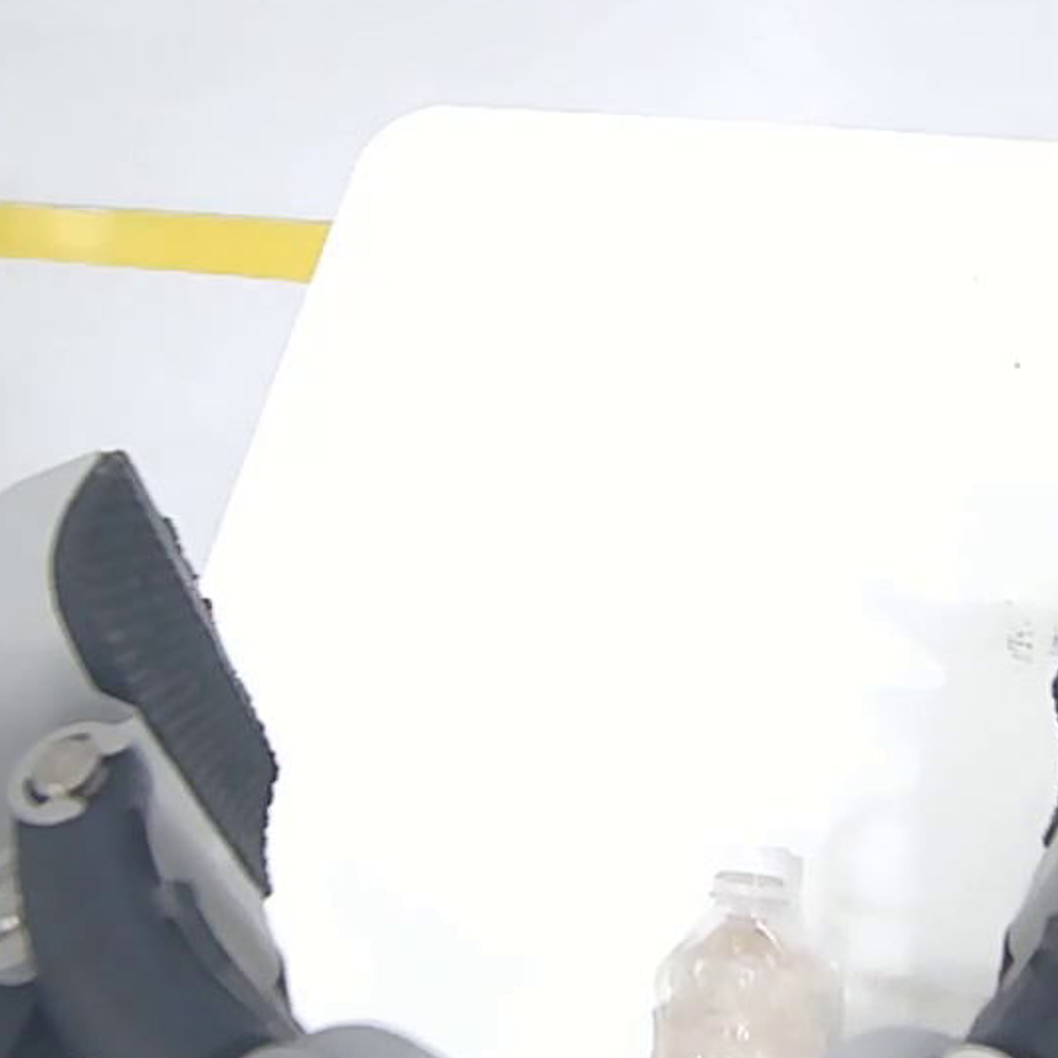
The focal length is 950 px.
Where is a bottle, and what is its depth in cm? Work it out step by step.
Position in the image: (745, 991)
Endpoints: (656, 975), (839, 975)
Span in pixels = 839 − 656 = 183 px
Actual span ≈ 7.4 cm
Distance = focal length × actual span ÷ span in pixels = 950 × 7.4 ÷ 183 = 38.4 cm
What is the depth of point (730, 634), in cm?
44.0
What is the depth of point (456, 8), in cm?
144.6
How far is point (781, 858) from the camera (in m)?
0.401
